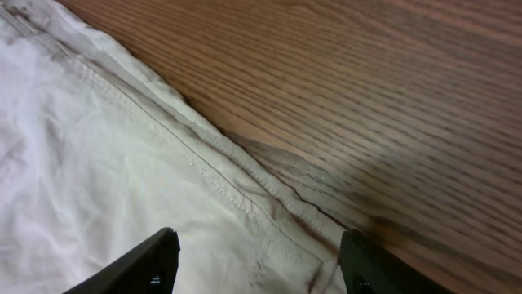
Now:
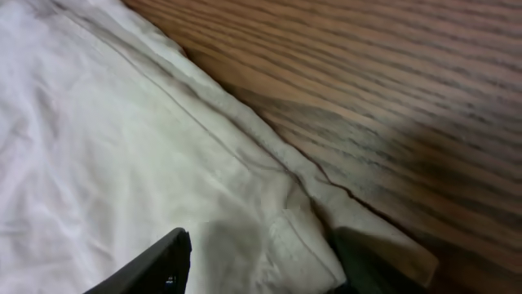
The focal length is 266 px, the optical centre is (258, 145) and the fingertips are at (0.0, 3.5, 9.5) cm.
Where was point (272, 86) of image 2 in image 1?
[252, 131]
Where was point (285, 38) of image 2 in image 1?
[262, 96]
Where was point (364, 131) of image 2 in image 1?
[317, 170]
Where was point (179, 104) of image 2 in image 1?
[185, 143]
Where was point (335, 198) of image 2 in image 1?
[308, 212]
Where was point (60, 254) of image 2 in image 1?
[51, 271]
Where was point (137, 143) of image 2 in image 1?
[138, 170]
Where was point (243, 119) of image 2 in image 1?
[235, 156]
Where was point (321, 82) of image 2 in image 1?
[288, 131]
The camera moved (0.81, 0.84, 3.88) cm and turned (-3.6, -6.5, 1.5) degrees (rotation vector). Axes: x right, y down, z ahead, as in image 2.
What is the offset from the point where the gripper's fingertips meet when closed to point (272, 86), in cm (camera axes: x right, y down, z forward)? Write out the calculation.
Match in image 1: (252, 131)
Lens distortion: small
Corrected for the turn = (252, 131) rotated by (3.6, 6.5, -1.5) degrees = (282, 114)
Parallax in y = 114 − 86 = 28 px
Pixels from centre = 114 − 145 = -31 px
Depth = (focal length × move down − pixels from centre × move ahead) / parallax = (266 × 0.84 − (-31) × 3.88) / 28 = (223.44 − (-120.28)) / 28 = 343.72 / 28 = 12.3 cm
Right of the camera = (x − centre x) × depth / focal length = (272 − 258) × 12.3 / 266 = 0.6 cm
Down from the camera = (y − centre y) × depth / focal length = (86 − 145) × 12.3 / 266 = -2.7 cm
Offset = (right, down, depth) − fingertips = (0.6, -2.7, 12.3) − (0.0, 3.5, 9.5) = (0.6, -6.2, 2.8) cm
Between the fingers? no
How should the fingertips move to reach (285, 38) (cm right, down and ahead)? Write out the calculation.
Match in image 1: (262, 96)
Lens distortion: small
Corrected for the turn = (262, 96) rotated by (3.6, 6.5, -1.5) degrees = (291, 78)
Parallax in y = 78 − 38 = 40 px
Pixels from centre = 78 − 145 = -67 px
Depth = (focal length × move down − pixels from centre × move ahead) / parallax = (266 × 0.84 − (-67) × 3.88) / 40 = (223.44 − (-259.96)) / 40 = 483.4 / 40 = 12.1 cm
Right of the camera = (x − centre x) × depth / focal length = (285 − 258) × 12.1 / 266 = 1.2 cm
Down from the camera = (y − centre y) × depth / focal length = (38 − 145) × 12.1 / 266 = -4.9 cm
Offset = (right, down, depth) − fingertips = (1.2, -4.9, 12.1) − (0.0, 3.5, 9.5) = (1.2, -8.4, 2.6) cm
Between the fingers? no
